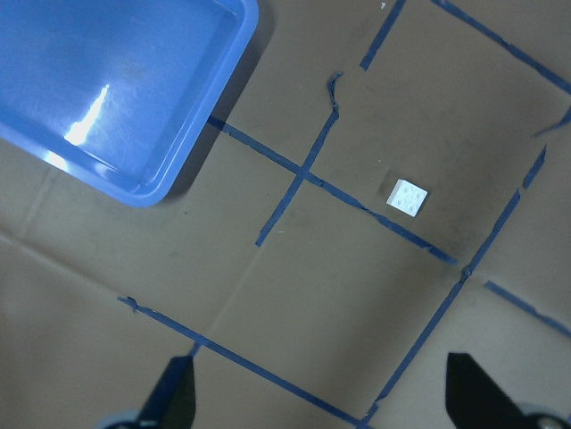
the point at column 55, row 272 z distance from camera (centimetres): 49.2
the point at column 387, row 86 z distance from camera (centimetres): 47.2
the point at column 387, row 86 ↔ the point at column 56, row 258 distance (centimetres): 43.8
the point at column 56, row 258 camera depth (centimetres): 49.0
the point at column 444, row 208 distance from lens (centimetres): 49.7
